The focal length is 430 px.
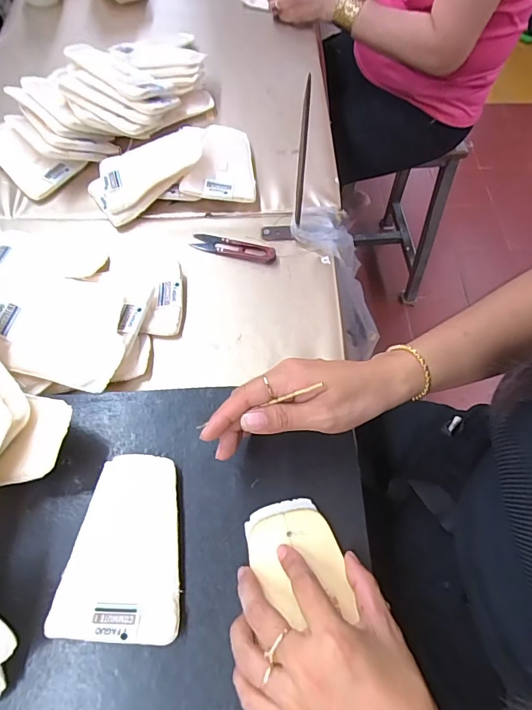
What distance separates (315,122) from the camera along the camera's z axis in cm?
61.6

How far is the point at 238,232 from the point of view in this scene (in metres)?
0.515

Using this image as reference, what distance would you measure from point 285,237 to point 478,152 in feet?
4.858

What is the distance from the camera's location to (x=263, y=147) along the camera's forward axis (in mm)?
576

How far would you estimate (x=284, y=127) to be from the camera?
1.977ft

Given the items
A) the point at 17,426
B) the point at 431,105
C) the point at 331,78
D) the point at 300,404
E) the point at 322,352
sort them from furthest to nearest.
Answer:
the point at 331,78 > the point at 431,105 > the point at 322,352 > the point at 17,426 > the point at 300,404

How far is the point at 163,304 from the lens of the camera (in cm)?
45.8

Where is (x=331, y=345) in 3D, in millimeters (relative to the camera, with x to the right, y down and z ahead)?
(69, -10, 454)

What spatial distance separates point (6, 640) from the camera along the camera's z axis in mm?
275

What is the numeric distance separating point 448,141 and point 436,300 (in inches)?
22.80

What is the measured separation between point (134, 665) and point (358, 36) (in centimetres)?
86.8

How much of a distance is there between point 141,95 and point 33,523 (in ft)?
1.603

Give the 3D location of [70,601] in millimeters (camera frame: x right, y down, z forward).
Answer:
(-140, 177, 311)

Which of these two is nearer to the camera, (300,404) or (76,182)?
(300,404)

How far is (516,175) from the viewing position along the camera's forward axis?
1.635 metres

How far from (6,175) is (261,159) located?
0.324 m

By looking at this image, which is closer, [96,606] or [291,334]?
[96,606]

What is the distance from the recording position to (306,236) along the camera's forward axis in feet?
1.637

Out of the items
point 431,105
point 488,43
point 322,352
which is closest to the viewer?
point 322,352

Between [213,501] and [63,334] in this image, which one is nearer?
[213,501]

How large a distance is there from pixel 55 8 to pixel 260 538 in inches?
35.29

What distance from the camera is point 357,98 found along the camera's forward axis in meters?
0.811

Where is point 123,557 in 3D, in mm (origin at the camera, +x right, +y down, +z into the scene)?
(-108, 153, 328)
